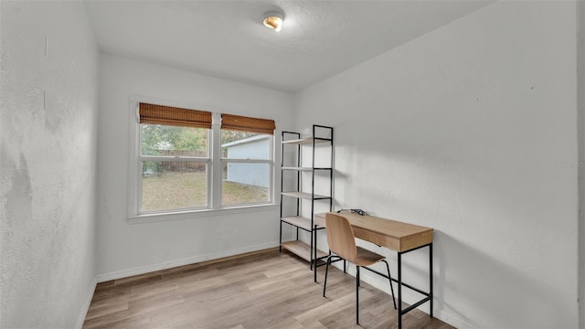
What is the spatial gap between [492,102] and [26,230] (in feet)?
9.19

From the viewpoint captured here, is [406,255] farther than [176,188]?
No

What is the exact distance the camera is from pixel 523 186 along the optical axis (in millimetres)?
1804

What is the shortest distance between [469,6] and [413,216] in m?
1.75

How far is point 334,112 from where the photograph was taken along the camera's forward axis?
3410mm

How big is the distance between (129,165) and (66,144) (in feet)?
4.85

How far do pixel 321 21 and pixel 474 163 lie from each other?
5.51 feet

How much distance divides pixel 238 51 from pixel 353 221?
6.92ft

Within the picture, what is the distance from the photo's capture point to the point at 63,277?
1.55m

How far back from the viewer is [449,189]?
220cm

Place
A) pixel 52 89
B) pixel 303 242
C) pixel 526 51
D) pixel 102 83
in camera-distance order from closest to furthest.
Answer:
pixel 52 89 → pixel 526 51 → pixel 102 83 → pixel 303 242

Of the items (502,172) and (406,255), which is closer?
(502,172)

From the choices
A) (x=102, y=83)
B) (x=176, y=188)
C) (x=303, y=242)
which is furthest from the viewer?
(x=303, y=242)

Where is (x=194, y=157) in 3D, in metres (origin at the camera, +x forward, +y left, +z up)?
(3.44, 1.29, 0.09)

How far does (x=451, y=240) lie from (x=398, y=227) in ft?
1.37

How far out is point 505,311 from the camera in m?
1.86

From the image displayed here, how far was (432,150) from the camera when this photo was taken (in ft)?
7.66

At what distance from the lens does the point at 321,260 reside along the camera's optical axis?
3373 millimetres

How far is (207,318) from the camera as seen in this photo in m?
2.22

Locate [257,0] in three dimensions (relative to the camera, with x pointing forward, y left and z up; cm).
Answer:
(191, 26, 120)

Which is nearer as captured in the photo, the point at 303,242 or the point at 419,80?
the point at 419,80

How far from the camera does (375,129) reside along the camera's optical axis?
286 centimetres

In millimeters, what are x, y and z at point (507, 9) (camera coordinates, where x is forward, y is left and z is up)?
(1856, -1526, 1098)
